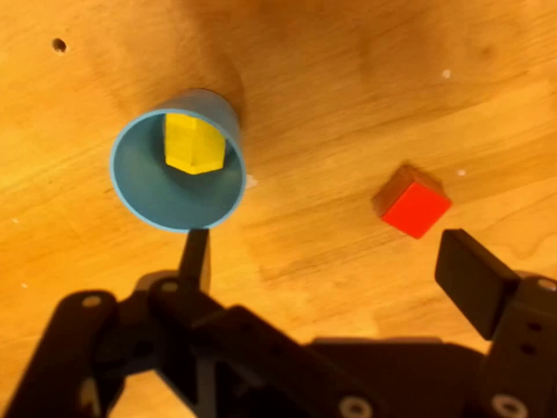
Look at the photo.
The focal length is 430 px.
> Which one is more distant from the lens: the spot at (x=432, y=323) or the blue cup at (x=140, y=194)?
The spot at (x=432, y=323).
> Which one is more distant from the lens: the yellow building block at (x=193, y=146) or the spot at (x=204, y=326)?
The yellow building block at (x=193, y=146).
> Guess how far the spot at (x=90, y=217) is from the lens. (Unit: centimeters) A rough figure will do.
36 cm.
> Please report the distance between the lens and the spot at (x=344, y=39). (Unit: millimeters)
287 mm.
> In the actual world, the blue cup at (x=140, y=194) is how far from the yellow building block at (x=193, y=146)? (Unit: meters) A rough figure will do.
0.05 m.
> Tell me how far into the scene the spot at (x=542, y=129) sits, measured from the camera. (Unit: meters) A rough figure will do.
0.32 m.
